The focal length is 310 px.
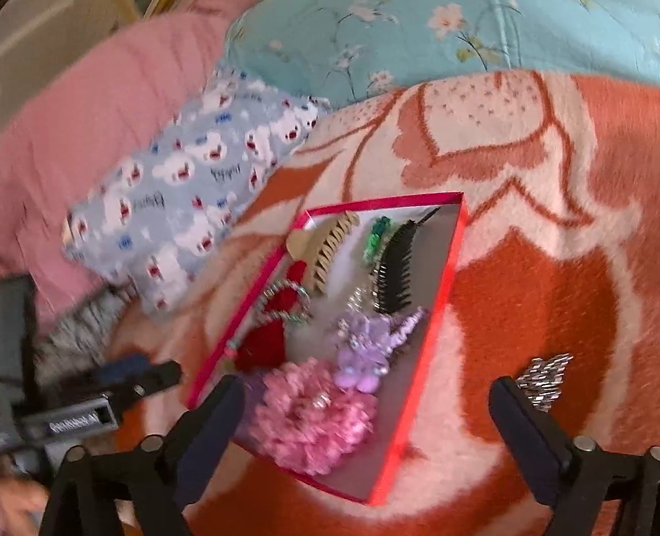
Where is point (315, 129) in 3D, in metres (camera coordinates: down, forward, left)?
(-0.294, 0.618, 0.037)

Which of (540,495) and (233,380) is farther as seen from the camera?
(233,380)

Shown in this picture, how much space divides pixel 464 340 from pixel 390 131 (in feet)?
1.218

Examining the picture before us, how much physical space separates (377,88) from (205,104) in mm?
333

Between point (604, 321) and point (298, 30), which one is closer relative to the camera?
point (604, 321)

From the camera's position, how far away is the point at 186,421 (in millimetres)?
79

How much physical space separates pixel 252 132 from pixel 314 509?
1.888ft

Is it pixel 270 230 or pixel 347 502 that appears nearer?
pixel 347 502

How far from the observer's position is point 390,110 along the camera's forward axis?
0.480 metres

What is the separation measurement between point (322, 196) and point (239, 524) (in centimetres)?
42.6

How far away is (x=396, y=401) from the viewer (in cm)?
19.4

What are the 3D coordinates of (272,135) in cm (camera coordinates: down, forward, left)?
(-25.9, 56.5, 11.5)

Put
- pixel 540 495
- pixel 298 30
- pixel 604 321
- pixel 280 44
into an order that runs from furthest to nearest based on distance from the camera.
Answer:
pixel 280 44 → pixel 298 30 → pixel 604 321 → pixel 540 495

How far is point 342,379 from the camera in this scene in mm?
201

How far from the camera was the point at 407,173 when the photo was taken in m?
0.391

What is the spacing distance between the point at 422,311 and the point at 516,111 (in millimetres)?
335

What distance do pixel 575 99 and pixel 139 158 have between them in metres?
0.681

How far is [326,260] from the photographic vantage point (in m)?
0.327

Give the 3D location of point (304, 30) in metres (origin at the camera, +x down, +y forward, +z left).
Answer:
(-0.470, 0.486, 0.065)

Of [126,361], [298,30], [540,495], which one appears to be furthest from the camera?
[298,30]

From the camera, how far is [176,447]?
0.068 metres

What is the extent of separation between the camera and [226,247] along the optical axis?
515 mm

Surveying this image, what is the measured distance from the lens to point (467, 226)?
0.289 metres
